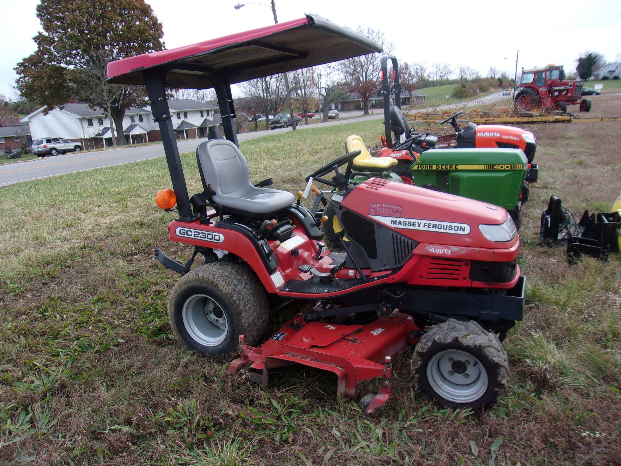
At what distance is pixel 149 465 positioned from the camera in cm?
207

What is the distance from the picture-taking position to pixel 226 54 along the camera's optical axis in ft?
9.44

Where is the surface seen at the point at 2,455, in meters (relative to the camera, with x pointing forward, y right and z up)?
(2.18, -1.58, -1.14)

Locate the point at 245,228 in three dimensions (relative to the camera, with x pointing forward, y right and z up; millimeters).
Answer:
(2918, -448, 33)

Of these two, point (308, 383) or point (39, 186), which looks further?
point (39, 186)

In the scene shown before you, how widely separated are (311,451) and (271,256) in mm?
1259

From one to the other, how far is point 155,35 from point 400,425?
3825cm

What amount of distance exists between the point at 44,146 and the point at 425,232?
3427 cm

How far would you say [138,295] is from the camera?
12.9ft

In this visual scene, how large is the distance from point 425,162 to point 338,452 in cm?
340

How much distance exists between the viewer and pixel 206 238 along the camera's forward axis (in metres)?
3.01

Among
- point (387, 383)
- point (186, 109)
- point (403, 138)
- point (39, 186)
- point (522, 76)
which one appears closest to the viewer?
point (387, 383)

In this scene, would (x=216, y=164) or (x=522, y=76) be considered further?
(x=522, y=76)

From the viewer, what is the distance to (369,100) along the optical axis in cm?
6031

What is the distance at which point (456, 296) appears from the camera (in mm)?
2441

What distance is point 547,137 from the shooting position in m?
13.4

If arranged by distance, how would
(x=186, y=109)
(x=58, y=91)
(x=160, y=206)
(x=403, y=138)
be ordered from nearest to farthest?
(x=160, y=206) < (x=403, y=138) < (x=58, y=91) < (x=186, y=109)

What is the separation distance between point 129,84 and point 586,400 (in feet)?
11.1

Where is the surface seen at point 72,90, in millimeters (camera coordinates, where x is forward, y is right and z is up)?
(32500, -18241, 10926)

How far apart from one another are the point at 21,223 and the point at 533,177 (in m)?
7.16

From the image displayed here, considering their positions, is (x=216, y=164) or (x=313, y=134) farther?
(x=313, y=134)

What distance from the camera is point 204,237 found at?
119 inches

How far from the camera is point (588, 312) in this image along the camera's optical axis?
2992 millimetres
